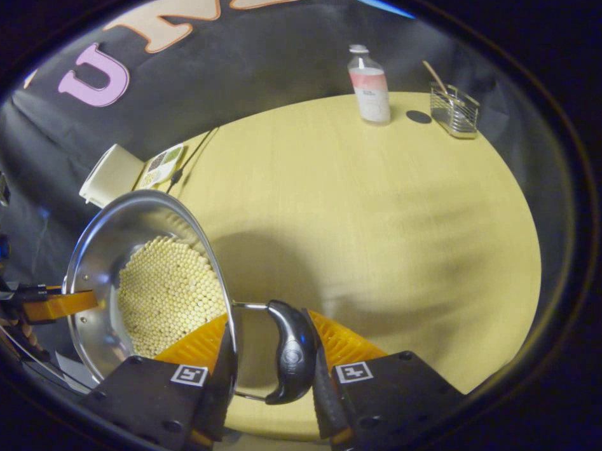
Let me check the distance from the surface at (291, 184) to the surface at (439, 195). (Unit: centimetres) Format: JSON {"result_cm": 23.1}
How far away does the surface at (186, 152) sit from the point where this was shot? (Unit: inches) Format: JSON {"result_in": 19.2}
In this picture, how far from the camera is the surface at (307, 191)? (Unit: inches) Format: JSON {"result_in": 12.1}
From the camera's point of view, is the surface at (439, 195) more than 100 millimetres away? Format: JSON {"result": true}
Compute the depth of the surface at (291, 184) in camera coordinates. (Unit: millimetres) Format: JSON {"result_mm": 323}
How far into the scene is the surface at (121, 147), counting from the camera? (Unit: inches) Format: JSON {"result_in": 16.7}
